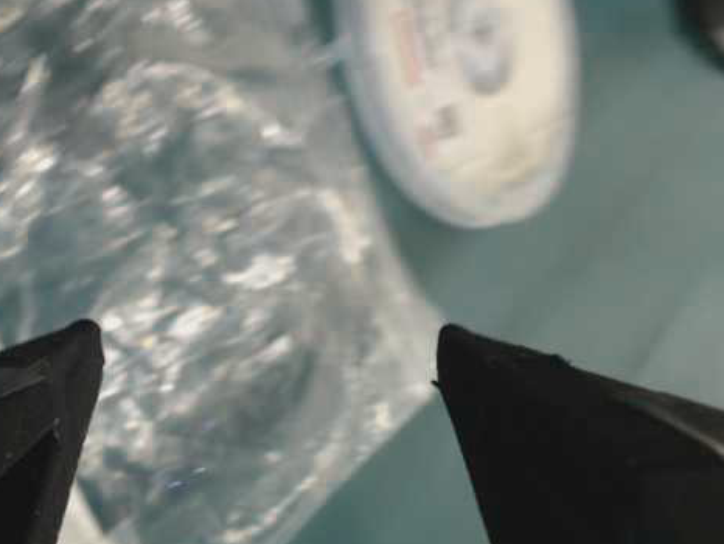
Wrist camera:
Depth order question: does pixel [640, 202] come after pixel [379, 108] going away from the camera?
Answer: Yes.
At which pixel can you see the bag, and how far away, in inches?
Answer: [140, 167], 12 inches
